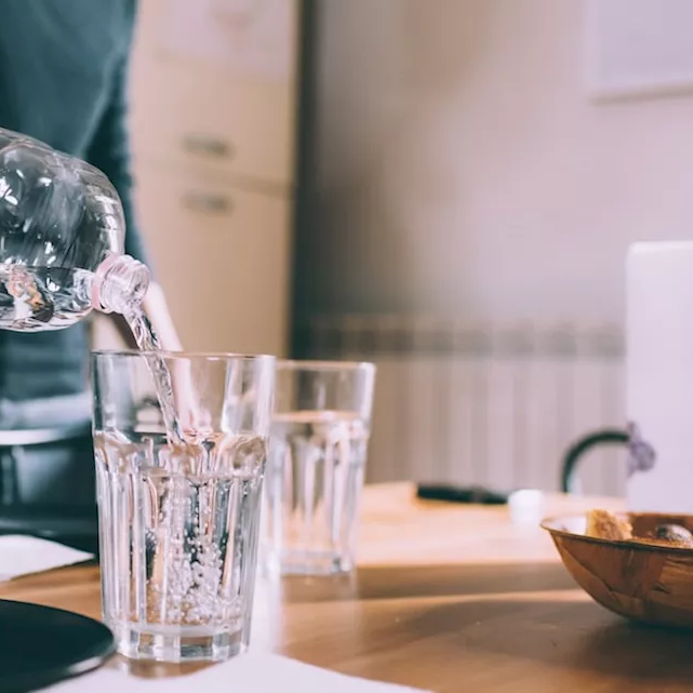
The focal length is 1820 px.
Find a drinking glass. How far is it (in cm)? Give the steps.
Location: (181, 498)
Opposite edges: (178, 658), (181, 355)
Apparent size = sqrt((181 - 178)^2 + (658 - 355)^2) = 303 px
Real size: about 16.4 cm
Distance = focal length * real size / apparent size = 1820 * 16.4 / 303 = 98.5 cm
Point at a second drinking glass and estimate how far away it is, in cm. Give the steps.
Location: (317, 464)
Opposite edges: (308, 572), (328, 361)
Apparent size = sqrt((328 - 308)^2 + (572 - 361)^2) = 212 px
Real size: about 14.8 cm
Distance = focal length * real size / apparent size = 1820 * 14.8 / 212 = 127.1 cm
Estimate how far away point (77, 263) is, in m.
1.202
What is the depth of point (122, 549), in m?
0.992
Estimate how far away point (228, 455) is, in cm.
98.5
